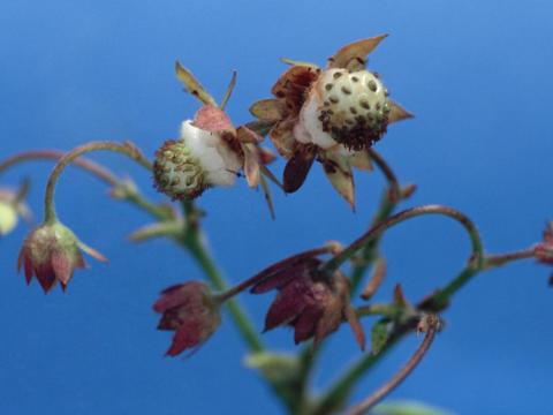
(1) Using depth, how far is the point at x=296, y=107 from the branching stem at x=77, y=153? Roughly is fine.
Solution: Roughly 3 centimetres
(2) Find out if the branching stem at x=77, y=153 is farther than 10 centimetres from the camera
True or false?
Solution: True
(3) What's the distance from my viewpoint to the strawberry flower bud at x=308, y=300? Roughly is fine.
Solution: Roughly 21 centimetres
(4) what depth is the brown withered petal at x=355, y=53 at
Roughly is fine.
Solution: Roughly 20 centimetres
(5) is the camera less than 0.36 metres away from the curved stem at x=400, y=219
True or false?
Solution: True
